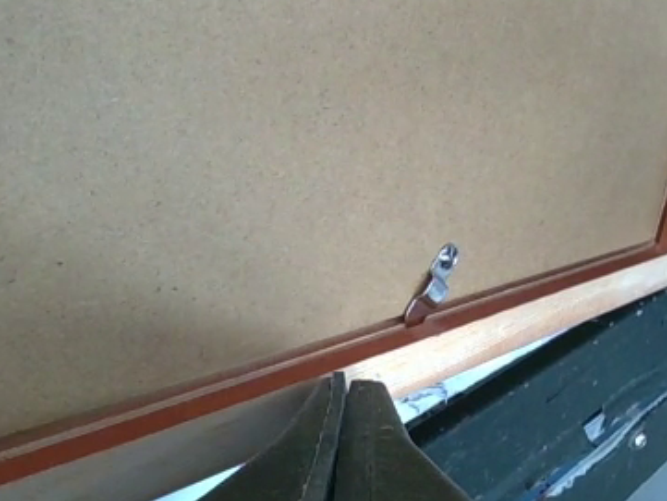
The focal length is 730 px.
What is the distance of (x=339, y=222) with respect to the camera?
0.494 feet

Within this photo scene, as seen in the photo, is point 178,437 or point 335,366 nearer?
point 178,437

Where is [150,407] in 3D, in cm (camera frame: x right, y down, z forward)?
(-3.3, 2.9, 13.1)

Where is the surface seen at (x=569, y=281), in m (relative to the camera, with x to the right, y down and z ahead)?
(0.071, 0.009, 0.212)

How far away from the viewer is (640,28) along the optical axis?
20.5cm

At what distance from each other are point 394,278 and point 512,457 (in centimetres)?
13.1

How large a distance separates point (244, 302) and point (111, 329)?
0.03 meters

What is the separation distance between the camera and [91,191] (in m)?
0.11

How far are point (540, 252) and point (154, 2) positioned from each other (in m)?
0.13

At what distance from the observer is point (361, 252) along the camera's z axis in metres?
0.16

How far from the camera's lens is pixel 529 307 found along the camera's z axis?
19.5 centimetres

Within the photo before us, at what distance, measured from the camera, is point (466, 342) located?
18.0 centimetres

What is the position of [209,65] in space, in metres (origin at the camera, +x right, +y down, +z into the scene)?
(-0.020, -0.030, 0.121)

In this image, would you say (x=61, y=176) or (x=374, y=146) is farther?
(x=374, y=146)

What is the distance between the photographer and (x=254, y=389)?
142 mm

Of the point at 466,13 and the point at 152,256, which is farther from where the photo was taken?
the point at 466,13

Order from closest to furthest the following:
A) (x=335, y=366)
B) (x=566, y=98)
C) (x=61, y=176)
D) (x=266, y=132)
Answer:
1. (x=61, y=176)
2. (x=266, y=132)
3. (x=335, y=366)
4. (x=566, y=98)

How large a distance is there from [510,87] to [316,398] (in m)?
0.09

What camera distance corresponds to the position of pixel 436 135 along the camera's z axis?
161 millimetres

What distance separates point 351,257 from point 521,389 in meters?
0.12

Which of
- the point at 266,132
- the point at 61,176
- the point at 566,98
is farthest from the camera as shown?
the point at 566,98

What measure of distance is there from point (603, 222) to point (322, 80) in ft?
0.41

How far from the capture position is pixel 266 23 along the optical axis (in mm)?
126
